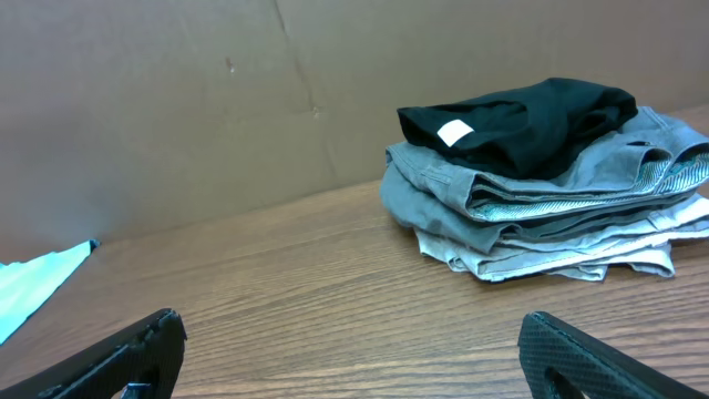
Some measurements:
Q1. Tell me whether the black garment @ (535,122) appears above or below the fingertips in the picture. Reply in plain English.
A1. The black garment @ (535,122) appears above the fingertips in the picture.

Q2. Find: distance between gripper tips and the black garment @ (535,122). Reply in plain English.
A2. 13.2in, roughly.

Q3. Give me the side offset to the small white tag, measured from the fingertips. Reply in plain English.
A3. 4.5in right, roughly.

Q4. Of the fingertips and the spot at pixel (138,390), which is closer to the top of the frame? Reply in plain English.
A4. The fingertips are closer to the top edge than the spot at pixel (138,390).

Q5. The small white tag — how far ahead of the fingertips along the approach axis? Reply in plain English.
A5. 13.5in ahead.

